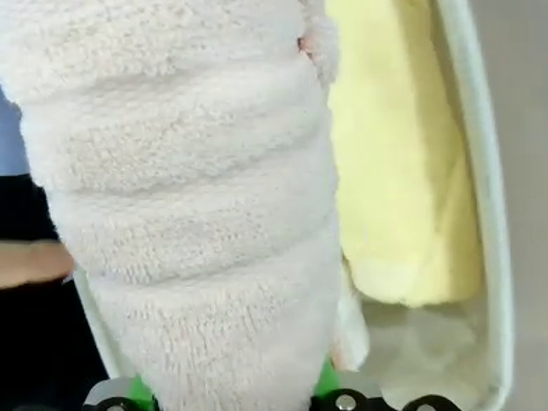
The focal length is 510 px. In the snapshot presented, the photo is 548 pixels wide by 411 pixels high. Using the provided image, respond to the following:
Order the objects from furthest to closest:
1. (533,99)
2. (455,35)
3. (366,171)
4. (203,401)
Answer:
1. (533,99)
2. (366,171)
3. (455,35)
4. (203,401)

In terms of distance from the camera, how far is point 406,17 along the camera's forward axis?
0.764 ft

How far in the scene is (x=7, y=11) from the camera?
3.11 inches

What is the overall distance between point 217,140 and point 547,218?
284mm

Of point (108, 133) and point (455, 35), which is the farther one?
point (455, 35)

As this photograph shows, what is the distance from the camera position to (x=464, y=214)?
25.8 centimetres

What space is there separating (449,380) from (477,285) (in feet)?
0.18

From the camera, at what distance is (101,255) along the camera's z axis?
0.10 meters

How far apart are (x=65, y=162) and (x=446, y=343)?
275 mm

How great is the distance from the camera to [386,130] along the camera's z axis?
24.5cm

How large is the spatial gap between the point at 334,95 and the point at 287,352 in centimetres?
16.6

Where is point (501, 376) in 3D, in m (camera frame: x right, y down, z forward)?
(0.110, 0.081, 0.217)

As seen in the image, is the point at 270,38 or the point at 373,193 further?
the point at 373,193

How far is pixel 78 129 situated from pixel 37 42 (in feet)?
0.06

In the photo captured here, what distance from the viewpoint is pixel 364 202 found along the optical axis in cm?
25.6

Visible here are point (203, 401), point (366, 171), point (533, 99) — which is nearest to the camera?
point (203, 401)

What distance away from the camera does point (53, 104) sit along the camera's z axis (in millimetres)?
85

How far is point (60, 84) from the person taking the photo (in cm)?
8.2

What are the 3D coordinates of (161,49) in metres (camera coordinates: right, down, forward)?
(-0.019, -0.026, 0.082)

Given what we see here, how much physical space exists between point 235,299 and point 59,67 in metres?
0.06

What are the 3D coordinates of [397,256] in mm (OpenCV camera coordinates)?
(65, 26, 258)

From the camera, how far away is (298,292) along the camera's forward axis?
10.6cm

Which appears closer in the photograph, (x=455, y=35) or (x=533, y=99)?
(x=455, y=35)
